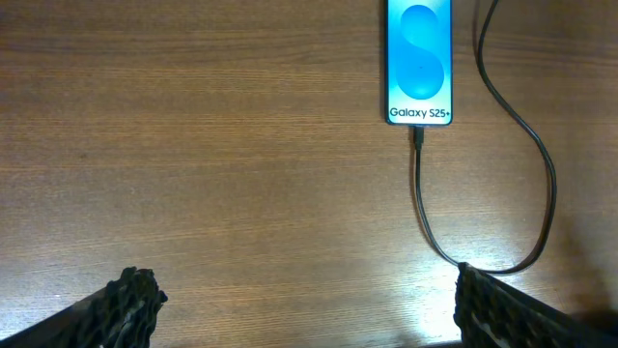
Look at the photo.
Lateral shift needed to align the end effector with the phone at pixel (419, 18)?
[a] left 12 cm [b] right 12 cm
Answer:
[b]
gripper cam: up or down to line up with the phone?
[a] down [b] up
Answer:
[b]
